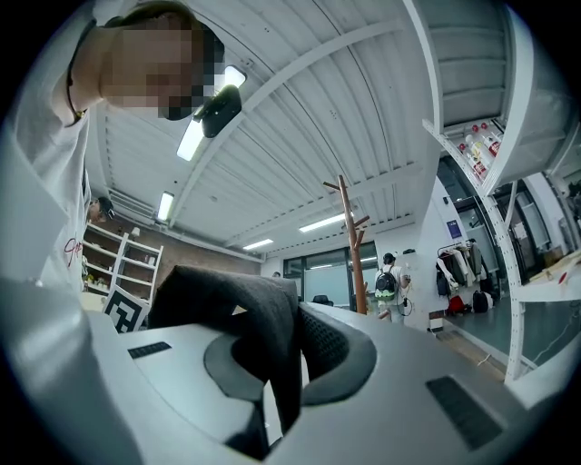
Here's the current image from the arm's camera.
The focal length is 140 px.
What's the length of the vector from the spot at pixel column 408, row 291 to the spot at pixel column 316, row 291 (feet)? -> Looks like 9.5 feet.
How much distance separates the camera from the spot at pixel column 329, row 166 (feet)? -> Somewhere near 6.5 feet.
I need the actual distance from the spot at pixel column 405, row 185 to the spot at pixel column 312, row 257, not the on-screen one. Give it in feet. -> It comes to 12.2 feet.
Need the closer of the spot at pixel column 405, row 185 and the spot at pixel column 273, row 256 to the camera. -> The spot at pixel column 405, row 185 is closest.
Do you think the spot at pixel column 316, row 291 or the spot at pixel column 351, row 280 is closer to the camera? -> the spot at pixel column 351, row 280
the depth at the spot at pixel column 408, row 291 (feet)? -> About 7.3 feet from the camera.
